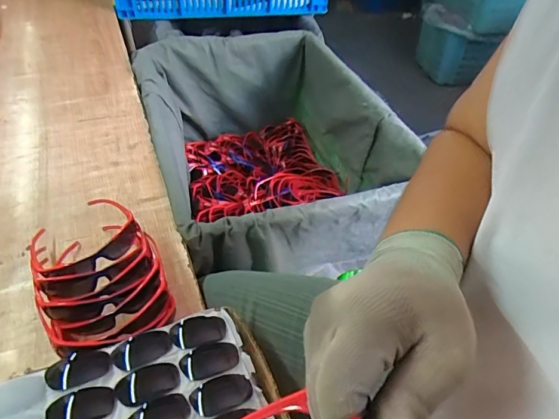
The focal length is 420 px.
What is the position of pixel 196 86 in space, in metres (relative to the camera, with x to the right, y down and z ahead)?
(-0.224, -0.334, 1.128)

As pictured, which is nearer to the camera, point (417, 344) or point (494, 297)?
point (417, 344)

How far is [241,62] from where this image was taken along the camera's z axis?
1.19 meters

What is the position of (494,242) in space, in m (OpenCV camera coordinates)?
(0.142, 0.022, 0.273)

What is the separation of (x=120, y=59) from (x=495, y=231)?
101.7 centimetres

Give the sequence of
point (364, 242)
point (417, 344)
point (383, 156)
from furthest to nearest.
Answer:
point (383, 156)
point (364, 242)
point (417, 344)

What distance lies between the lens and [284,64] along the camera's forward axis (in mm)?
1239

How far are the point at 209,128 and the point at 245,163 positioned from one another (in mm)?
156

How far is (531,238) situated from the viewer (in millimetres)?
248

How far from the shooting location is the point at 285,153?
1.23 metres

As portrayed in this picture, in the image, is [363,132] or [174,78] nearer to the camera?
[363,132]

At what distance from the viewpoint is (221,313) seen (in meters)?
0.44

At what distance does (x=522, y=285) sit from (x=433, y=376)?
0.327 feet

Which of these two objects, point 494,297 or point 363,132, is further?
point 363,132

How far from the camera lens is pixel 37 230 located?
23.81 inches

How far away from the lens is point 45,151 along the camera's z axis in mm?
740

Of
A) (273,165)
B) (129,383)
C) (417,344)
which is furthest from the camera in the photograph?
(273,165)

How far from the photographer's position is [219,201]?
1.04m

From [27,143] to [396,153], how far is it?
688mm

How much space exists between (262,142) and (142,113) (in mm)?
497

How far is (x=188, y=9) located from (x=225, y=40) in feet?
1.23

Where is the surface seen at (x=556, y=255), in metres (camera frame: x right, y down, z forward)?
(0.157, 0.026, 0.233)

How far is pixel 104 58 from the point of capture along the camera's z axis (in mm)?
1016
